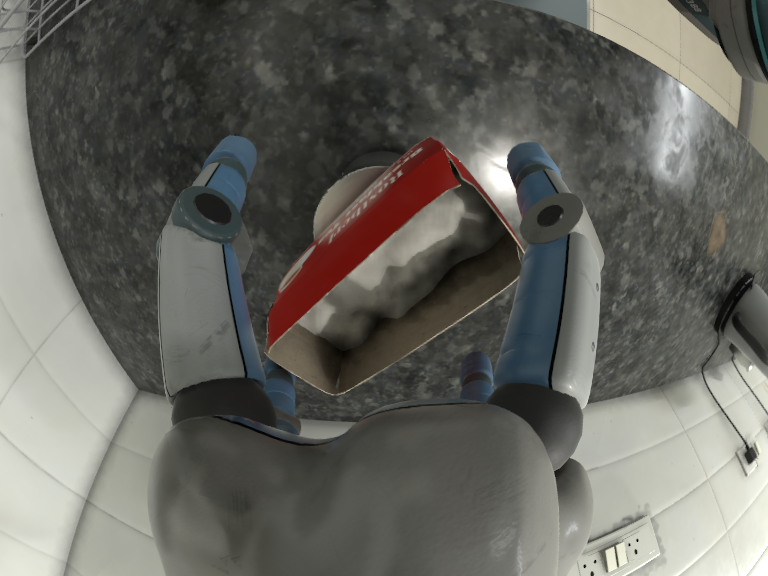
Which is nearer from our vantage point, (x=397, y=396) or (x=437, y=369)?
(x=437, y=369)

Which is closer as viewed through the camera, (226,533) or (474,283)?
(226,533)

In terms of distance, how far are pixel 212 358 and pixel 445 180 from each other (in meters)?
0.09

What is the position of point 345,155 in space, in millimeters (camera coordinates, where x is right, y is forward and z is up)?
(-35, 251, 120)

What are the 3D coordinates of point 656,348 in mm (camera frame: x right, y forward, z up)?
(555, 419, -123)

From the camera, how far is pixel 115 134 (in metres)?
0.21

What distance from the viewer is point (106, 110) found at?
0.19 metres

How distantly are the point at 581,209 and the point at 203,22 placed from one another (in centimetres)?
33.3

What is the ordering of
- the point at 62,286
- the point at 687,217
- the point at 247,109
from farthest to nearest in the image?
the point at 62,286
the point at 687,217
the point at 247,109

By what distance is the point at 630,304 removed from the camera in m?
0.35

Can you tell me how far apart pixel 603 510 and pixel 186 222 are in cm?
63.6

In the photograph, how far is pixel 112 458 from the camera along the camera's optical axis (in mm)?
342

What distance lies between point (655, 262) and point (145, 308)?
76.8cm

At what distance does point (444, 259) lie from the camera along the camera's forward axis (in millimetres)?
169

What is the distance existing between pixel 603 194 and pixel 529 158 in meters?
0.26

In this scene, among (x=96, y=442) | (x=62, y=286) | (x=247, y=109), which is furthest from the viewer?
(x=96, y=442)

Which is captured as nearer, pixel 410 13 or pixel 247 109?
pixel 410 13

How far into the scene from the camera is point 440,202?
14.1cm

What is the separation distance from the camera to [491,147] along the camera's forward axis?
0.24 meters

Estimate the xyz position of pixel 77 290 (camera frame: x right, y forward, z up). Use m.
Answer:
(-0.555, 0.335, -0.005)

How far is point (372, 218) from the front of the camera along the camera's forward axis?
127 mm

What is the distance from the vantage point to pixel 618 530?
26.5 cm

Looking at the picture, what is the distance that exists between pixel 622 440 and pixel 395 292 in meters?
0.62
